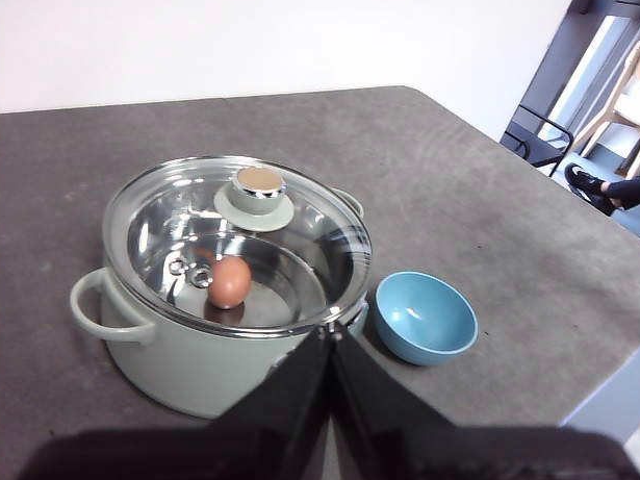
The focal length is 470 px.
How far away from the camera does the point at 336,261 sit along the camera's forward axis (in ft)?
1.66

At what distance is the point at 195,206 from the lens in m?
0.49

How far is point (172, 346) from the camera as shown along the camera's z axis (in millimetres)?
360

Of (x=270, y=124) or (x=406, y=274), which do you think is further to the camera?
(x=270, y=124)

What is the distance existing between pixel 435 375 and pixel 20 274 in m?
0.47

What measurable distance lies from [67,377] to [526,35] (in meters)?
1.54

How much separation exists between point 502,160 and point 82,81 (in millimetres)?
823

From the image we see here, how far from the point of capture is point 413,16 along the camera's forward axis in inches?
44.27

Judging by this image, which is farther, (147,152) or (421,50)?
(421,50)

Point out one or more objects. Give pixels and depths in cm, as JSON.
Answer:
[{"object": "brown egg", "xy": [229, 281], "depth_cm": 47.3}, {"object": "lid", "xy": [239, 242], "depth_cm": 53.3}, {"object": "steamer", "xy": [198, 355], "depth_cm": 35.9}, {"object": "blue bowl", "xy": [426, 319], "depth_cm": 56.2}]

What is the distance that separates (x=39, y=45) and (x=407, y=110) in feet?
2.44

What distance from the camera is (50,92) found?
769 millimetres

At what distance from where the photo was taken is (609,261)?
2.634 feet

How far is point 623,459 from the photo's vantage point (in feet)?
0.17

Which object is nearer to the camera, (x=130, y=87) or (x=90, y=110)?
(x=90, y=110)

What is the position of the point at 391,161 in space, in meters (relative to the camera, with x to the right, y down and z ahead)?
(0.137, -0.149, 0.898)

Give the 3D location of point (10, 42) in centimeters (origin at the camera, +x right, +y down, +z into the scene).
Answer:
(-44.4, -28.5, 68.8)

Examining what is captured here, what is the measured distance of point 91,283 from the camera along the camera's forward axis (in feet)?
1.23
